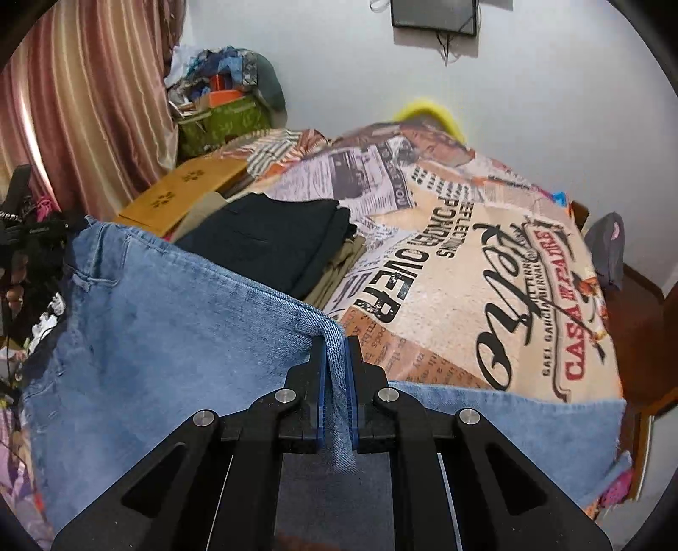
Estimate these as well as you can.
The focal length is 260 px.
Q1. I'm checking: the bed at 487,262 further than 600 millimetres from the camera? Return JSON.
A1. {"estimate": false}

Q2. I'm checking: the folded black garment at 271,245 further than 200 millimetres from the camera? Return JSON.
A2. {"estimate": true}

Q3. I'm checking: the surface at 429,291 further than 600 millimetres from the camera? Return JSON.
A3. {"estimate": false}

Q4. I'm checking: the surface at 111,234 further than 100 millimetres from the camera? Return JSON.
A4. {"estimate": true}

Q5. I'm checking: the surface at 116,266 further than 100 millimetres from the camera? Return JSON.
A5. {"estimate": true}

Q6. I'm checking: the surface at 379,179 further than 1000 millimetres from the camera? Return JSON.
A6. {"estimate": false}

